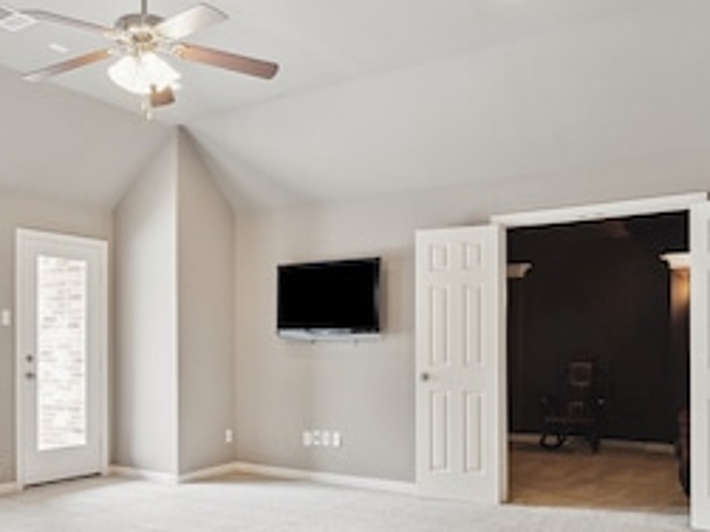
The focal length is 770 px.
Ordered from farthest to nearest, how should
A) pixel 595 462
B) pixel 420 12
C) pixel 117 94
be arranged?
pixel 595 462 → pixel 117 94 → pixel 420 12

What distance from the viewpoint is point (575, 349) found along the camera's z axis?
32.0ft

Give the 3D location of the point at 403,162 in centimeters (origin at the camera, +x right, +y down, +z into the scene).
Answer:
(33, -79, 638)

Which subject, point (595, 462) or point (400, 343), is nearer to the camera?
point (400, 343)

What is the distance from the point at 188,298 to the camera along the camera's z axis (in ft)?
21.9

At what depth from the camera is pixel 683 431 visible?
6395mm

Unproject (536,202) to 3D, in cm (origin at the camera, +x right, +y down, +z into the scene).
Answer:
(131, -44, 617)

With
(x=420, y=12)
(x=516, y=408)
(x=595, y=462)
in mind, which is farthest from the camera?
(x=516, y=408)

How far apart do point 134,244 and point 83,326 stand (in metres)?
0.87

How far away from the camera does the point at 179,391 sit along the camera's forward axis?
648 centimetres

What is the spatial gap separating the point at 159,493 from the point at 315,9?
3.76 metres

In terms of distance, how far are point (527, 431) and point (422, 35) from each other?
6250mm

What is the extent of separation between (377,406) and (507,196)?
1980 millimetres

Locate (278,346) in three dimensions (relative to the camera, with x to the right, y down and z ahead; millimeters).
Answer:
(-737, 763, 7081)

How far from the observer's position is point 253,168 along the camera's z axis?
6.84 metres

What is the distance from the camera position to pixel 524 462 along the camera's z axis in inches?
322

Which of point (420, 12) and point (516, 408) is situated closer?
point (420, 12)

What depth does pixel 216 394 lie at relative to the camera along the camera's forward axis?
696 cm

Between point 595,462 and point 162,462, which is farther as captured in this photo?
point 595,462

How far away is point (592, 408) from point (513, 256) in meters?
2.07

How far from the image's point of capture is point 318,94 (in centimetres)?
590

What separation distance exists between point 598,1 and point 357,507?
11.8ft

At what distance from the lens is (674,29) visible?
15.8 feet
